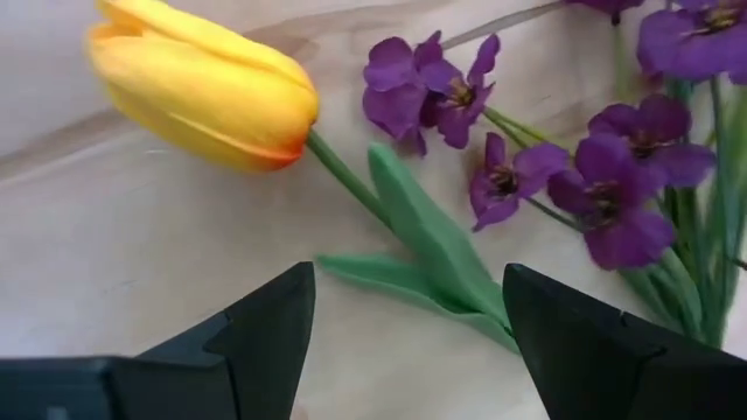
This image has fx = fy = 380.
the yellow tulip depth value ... 7.5 cm
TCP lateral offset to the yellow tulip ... 4.2 cm left
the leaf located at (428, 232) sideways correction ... 0.6 cm right
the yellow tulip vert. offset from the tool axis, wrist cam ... 5.3 cm up
